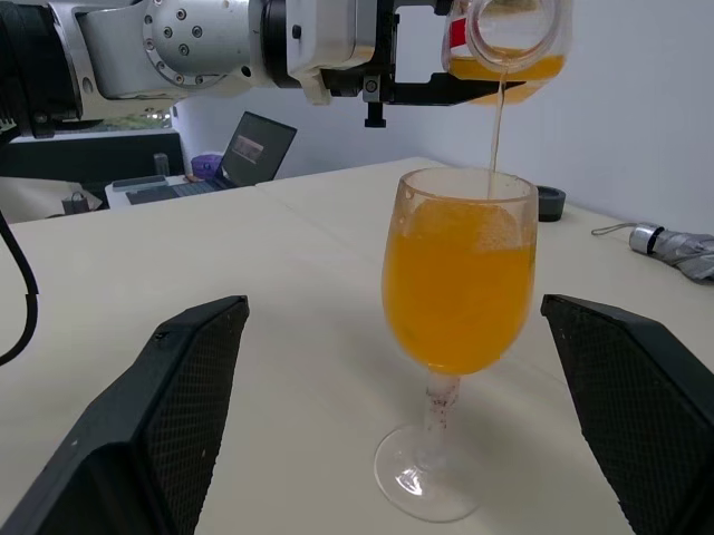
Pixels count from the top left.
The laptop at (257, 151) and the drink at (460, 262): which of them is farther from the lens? the laptop
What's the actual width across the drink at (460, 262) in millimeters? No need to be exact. 66 mm
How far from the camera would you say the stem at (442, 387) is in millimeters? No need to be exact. 231 mm
